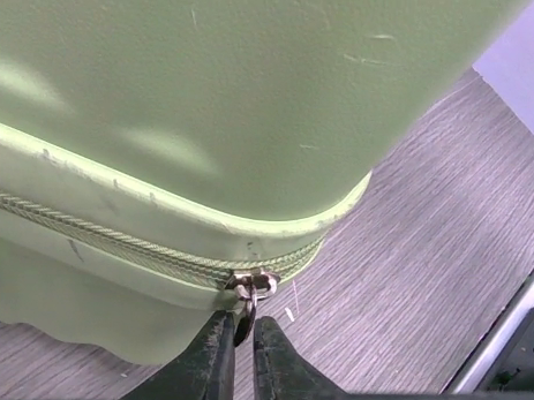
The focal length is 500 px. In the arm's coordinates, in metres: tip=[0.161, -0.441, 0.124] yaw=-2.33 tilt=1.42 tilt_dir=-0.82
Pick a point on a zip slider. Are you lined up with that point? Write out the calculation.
Zip slider: pixel (255, 285)
Spot straight below the gripper: (241, 327)
Offset right in the image ≈ -0.006 m (measured in the arm's xy plane; from this camera angle, the point appears right of the landing spot)
Offset up in the image ≈ 0.001 m
Image right, in the arm's axes = (cos(yaw), sin(yaw)) = (cos(-2.33), sin(-2.33)) = (-0.688, -0.725)
Image up, in the arm's axes = (-sin(yaw), cos(yaw)) = (0.725, -0.688)
Move = offset right × image right + offset up × image up = -0.006 × (-0.688, -0.725) + 0.001 × (0.725, -0.688) = (0.005, 0.004) m
Goal = tip + move = (0.161, -0.441) + (0.005, 0.004) = (0.166, -0.437) m
Distance to move = √(0.005² + 0.004²) = 0.006 m
Lined up (within 0.02 m)? 0.006 < 0.02, so yes
